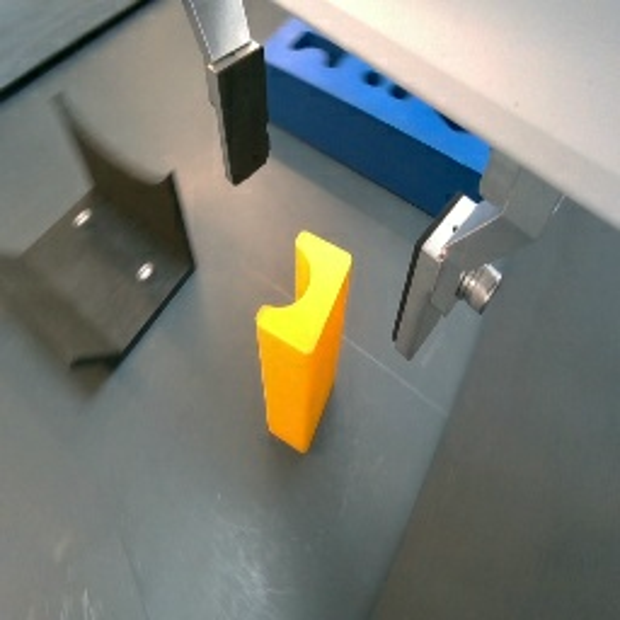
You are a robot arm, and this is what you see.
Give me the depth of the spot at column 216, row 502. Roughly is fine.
23 centimeters
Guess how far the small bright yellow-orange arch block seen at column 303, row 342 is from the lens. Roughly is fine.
16 centimeters
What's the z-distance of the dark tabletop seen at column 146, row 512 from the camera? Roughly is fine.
23 centimeters
